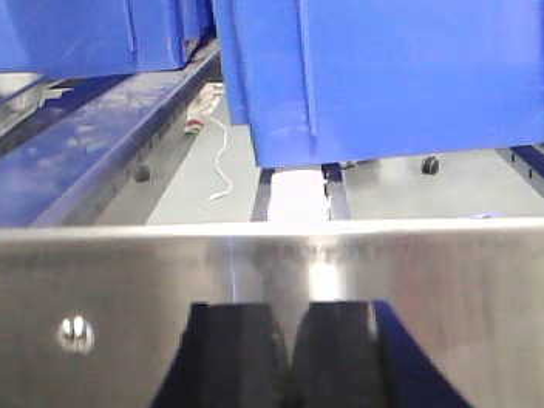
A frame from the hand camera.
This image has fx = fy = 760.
Say whether the surface at column 27, row 308 sits closer to the lens than the surface at column 469, row 150 does. (Y/N)
Answer:
Y
Say whether the surface at column 399, row 397 sits closer to the lens than the surface at column 234, row 294 does. (Y/N)
Answer:
Y
What's the camera depth reading for the surface at column 22, row 320? Tell me briefly.
Answer:
Estimated at 20.9 cm.
